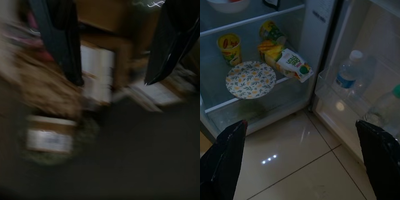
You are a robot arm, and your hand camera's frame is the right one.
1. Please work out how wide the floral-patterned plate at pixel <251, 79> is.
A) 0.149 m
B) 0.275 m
A
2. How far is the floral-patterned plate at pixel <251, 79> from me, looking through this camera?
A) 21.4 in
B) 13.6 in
A
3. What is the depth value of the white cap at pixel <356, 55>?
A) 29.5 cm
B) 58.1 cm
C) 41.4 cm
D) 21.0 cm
C
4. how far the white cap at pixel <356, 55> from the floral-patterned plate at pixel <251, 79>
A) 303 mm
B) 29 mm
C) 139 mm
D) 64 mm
A
